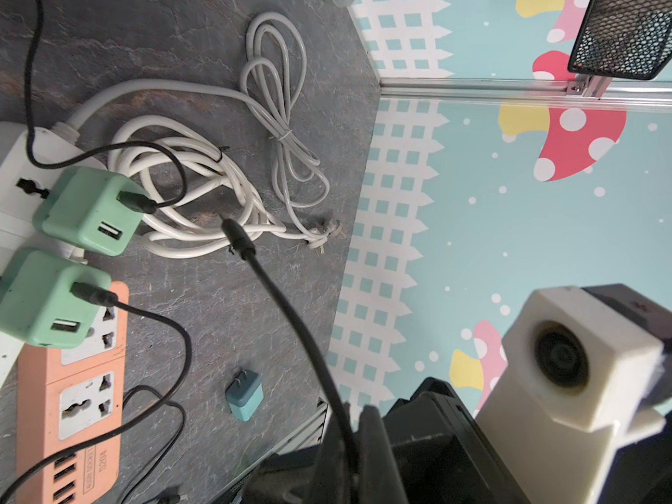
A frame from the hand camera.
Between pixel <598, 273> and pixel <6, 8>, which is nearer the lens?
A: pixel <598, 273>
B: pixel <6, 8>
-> B
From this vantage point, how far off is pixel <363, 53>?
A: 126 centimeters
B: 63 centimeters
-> B
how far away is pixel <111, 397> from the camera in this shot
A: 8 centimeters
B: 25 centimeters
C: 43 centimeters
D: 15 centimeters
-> B
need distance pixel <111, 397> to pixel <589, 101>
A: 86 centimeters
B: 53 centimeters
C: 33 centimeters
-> A
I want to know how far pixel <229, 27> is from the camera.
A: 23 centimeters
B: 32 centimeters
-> B
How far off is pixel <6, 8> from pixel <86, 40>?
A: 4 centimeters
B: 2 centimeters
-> A
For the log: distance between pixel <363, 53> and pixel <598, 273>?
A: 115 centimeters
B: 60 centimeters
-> B
